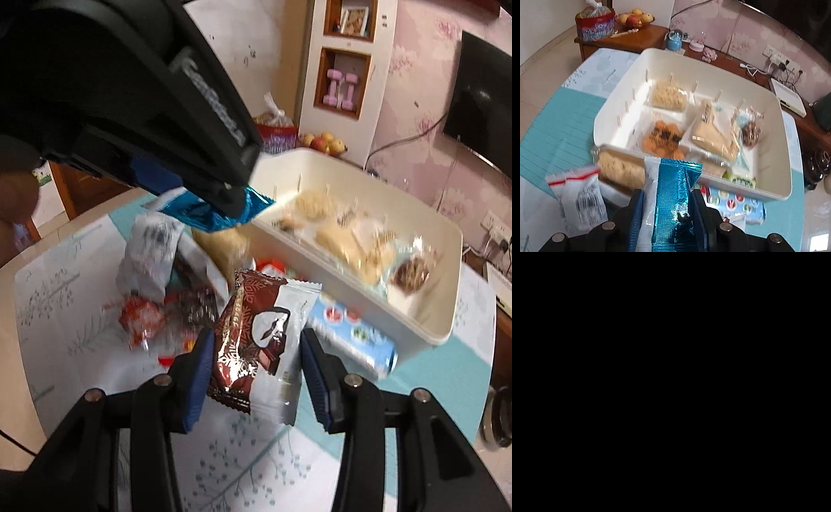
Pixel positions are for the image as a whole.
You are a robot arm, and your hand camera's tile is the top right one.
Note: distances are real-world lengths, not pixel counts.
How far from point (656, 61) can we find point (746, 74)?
0.964m

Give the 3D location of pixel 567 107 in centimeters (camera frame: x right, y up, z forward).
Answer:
(-23.3, 4.8, 31.9)

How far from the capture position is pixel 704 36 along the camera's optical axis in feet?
3.721

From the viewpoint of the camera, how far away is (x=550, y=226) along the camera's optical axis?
182 millimetres

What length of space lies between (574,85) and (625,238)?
15.80 inches

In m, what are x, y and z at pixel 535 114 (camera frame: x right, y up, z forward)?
(-1.079, 0.136, 1.000)

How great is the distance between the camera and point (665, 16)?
1.033 metres

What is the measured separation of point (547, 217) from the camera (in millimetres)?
189

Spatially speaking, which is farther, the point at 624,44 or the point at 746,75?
the point at 746,75

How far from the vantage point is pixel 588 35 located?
77.6 centimetres

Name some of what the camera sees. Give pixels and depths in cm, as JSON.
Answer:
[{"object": "rice cracker pack", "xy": [621, 170], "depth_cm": 19.6}, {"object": "table", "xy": [536, 141], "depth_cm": 26.0}, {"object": "barcode", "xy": [582, 196], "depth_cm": 16.3}, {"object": "blue foil snack packet", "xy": [672, 207], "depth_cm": 10.4}, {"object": "white bin", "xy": [762, 198], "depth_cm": 21.3}]

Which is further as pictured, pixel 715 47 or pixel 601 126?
pixel 715 47

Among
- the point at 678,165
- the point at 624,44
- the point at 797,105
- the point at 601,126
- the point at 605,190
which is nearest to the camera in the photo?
the point at 678,165

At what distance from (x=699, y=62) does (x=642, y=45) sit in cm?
62.6

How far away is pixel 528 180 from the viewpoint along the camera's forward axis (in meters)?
0.214

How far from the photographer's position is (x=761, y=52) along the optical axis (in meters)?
1.117

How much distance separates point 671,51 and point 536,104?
3.751 ft

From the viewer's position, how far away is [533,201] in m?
0.196
